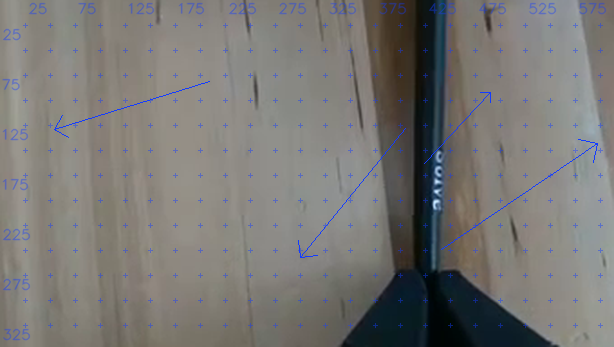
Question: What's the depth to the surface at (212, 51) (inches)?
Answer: ~3.7 in.

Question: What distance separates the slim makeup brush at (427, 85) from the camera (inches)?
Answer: ~3.3 in.

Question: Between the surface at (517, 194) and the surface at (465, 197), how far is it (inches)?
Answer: ~0.3 in.

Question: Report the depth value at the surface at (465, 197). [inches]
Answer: ~3.2 in.

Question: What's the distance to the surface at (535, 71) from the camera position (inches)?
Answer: ~3.2 in.

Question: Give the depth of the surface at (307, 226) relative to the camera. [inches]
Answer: ~3.4 in.

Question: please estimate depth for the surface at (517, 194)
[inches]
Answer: ~3.2 in.

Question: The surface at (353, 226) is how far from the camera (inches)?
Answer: ~3.3 in.

